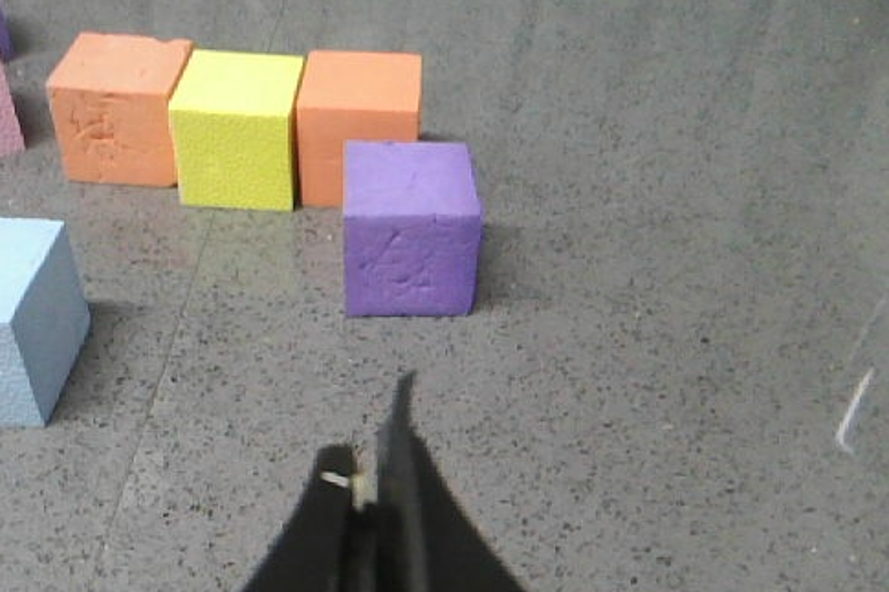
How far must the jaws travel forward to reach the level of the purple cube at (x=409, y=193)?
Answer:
About 10.8 inches along the axis.
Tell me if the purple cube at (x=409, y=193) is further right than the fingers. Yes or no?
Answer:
yes
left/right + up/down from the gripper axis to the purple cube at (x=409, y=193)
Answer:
It's 0.7 inches right and 1.4 inches down in the gripper's frame.
